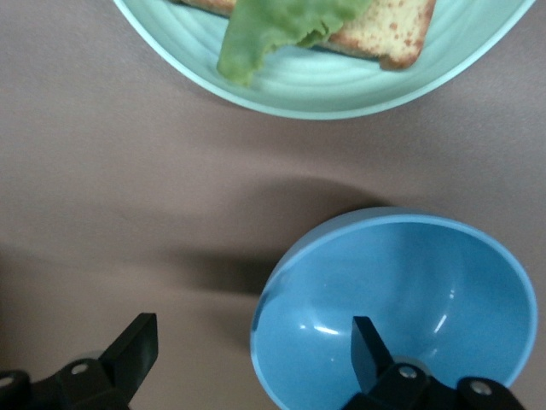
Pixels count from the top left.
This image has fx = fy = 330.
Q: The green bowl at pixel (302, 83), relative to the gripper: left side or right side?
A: right
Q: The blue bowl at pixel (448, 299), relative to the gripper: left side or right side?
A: right
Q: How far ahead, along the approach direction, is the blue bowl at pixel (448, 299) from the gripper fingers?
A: 30 millimetres
